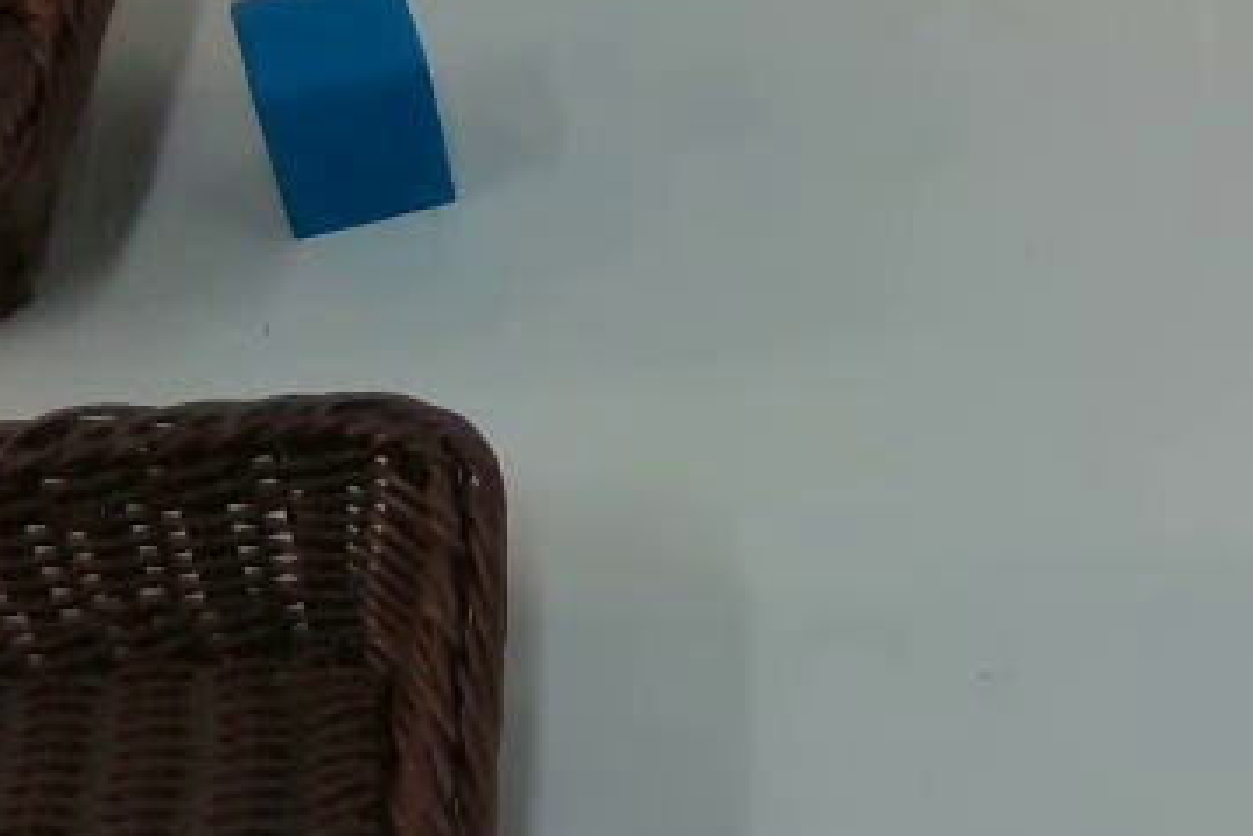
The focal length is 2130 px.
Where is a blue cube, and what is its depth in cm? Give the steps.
Pixel: (344, 96)
Endpoints: (260, 123), (433, 80)
Span in the image = √((433 - 260)² + (123 - 80)²) = 178 px
Real span ≈ 4.9 cm
Depth = focal length × real span / span in the image = 2130 × 4.9 / 178 = 58.6 cm
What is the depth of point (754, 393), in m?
0.561
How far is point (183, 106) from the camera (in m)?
0.668
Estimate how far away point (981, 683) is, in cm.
49.2
